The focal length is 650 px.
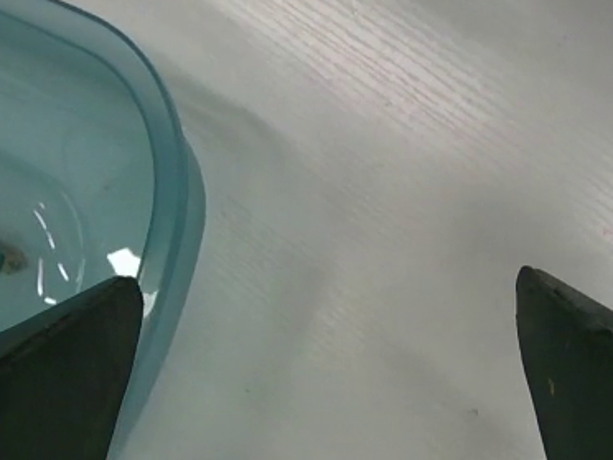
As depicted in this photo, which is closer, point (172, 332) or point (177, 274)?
point (177, 274)

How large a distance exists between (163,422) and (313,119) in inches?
6.34

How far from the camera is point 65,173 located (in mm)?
336

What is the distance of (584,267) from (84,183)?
237 millimetres

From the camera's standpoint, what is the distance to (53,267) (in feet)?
1.11

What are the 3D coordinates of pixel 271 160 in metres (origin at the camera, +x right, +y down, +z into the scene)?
(-0.016, -0.032, 0.297)

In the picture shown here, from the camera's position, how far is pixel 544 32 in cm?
25.3

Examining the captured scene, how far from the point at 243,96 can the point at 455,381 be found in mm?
158

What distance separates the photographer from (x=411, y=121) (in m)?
0.27

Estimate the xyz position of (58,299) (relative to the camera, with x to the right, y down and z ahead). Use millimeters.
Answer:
(-125, 35, 338)

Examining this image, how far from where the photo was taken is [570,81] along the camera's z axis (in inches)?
9.83

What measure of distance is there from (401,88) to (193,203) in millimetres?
100

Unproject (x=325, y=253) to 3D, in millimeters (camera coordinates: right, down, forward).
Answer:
(9, 10, 288)

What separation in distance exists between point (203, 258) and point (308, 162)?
68mm

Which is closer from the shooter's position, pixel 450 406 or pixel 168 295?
pixel 168 295

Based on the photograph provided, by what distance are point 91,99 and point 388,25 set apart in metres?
0.15

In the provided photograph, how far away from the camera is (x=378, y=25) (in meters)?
0.28

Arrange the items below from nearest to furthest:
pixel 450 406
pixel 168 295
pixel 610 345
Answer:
pixel 610 345, pixel 168 295, pixel 450 406

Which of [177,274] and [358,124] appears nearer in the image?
[177,274]

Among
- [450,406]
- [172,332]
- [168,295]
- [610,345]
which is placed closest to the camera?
[610,345]

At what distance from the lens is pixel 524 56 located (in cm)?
25.6

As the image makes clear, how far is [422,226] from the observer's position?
272 mm

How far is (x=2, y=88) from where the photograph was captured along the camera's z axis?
0.35 metres
